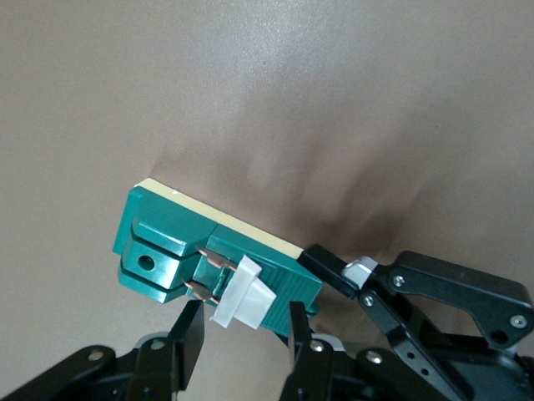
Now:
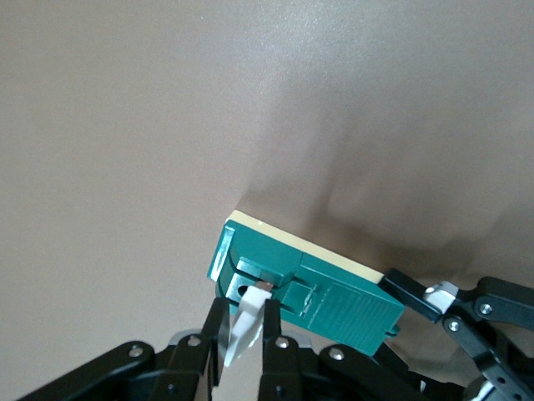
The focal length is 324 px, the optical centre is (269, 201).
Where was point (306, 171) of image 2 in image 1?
[224, 136]
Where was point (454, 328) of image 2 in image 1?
[368, 303]
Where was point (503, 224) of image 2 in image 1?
[424, 197]
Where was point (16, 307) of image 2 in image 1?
out of view
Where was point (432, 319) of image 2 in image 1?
[349, 295]
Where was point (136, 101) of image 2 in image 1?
[34, 49]
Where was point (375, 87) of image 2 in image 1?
[293, 43]
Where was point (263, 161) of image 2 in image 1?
[177, 124]
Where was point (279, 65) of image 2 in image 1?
[192, 15]
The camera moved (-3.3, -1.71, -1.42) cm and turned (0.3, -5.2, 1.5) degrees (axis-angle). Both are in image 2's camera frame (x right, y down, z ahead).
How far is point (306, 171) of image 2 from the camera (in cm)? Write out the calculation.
Same point in image 1: (224, 136)
Lens distortion: small
Corrected for the turn = (224, 136) rotated by (-0.3, 5.2, -1.5) degrees = (252, 139)
Disparity in x = 252 - 306 = -54 px
Pixels from centre = 252 - 269 = -17 px
Depth = (focal length * move right - pixels from centre * move ahead) / disparity = (324 * (-3.3) - (-17) * (-1.42)) / (-54) = (-1069.2 - 24.14) / (-54) = -1093.34 / (-54) = 20.2 cm
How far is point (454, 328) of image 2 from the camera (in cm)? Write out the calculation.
Same point in image 1: (368, 303)
Lens distortion: small
Corrected for the turn = (368, 303) rotated by (-0.3, 5.2, -1.5) degrees = (404, 305)
Disparity in x = 404 - 454 = -50 px
Pixels from centre = 404 - 269 = 135 px
Depth = (focal length * move right - pixels from centre * move ahead) / disparity = (324 * (-3.3) - 135 * (-1.42)) / (-50) = (-1069.2 - (-191.7)) / (-50) = -877.5 / (-50) = 17.6 cm
